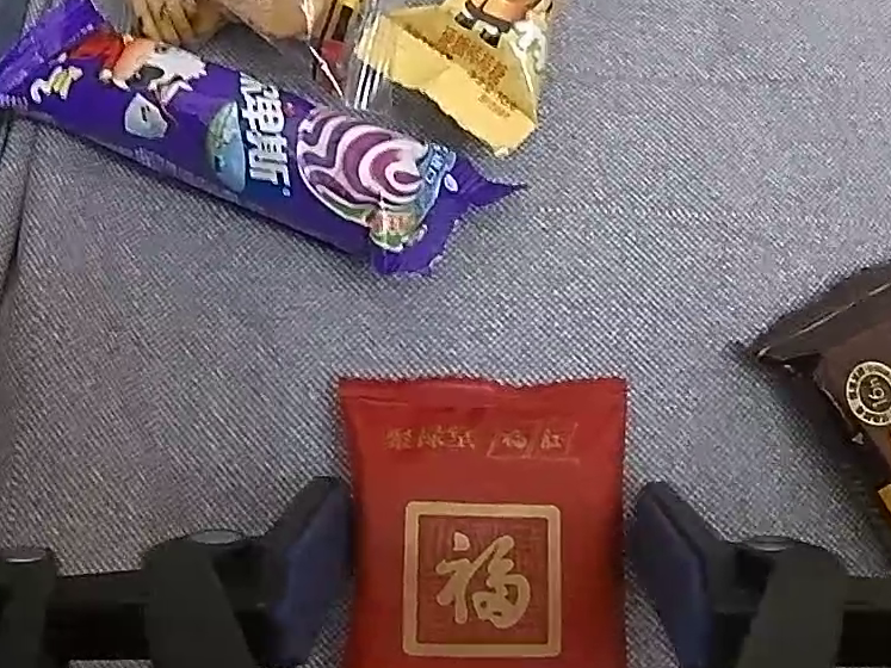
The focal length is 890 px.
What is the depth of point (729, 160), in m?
0.204
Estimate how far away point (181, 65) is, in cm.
18.0
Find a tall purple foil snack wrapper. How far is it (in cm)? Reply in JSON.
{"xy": [379, 193], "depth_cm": 17.1}
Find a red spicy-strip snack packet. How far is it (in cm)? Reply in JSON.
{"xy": [486, 624], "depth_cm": 14.4}
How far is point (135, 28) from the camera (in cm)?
20.1
